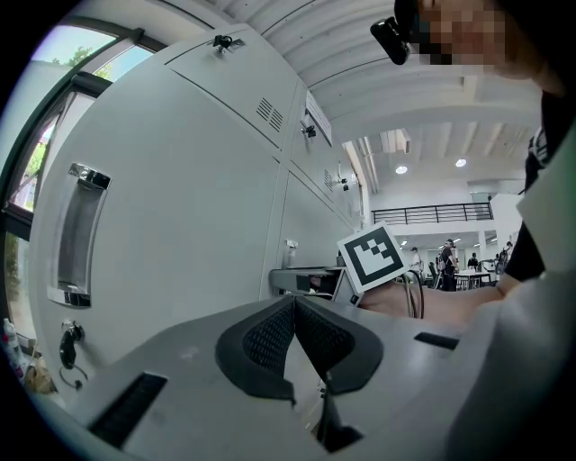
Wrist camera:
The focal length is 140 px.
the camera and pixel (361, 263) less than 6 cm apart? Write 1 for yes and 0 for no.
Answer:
0
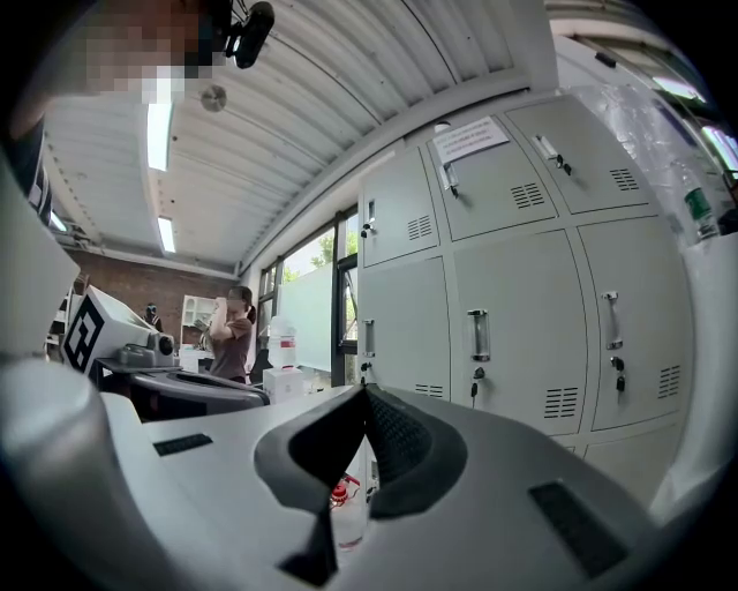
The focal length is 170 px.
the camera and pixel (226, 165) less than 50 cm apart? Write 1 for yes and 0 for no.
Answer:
0
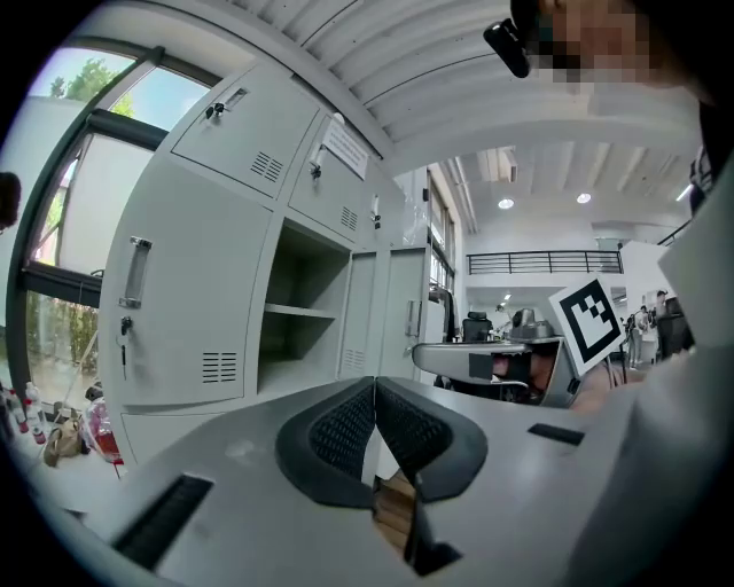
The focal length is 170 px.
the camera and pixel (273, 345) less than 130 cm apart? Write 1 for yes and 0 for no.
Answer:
1
